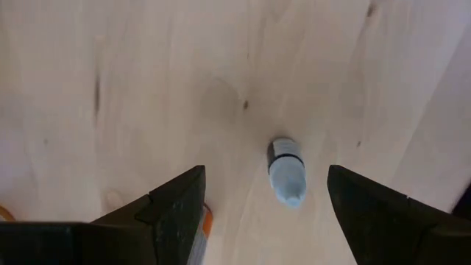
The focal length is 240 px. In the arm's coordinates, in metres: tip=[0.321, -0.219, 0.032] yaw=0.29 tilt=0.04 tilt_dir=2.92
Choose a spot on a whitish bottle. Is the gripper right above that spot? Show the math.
Whitish bottle: pixel (285, 169)
Where the gripper would land: (256, 146)
Error right in the image ≈ 0.013 m
Error up in the image ≈ -0.002 m
Image right, in the arm's axes = (cos(yaw), sin(yaw)) = (cos(0.29), sin(0.29)) = (0.958, 0.286)
Image up, in the arm's axes = (-sin(yaw), cos(yaw)) = (-0.286, 0.958)
Move = error right × image right + error up × image up = 0.013 × (0.958, 0.286) + (-0.002) × (-0.286, 0.958) = (0.013, 0.002) m
Goal = tip + move = (0.321, -0.219) + (0.013, 0.002) = (0.334, -0.217) m
Distance to move = √(0.013² + 0.002²) = 0.013 m
Lined up (within 0.02 m)? 0.013 < 0.02, so yes
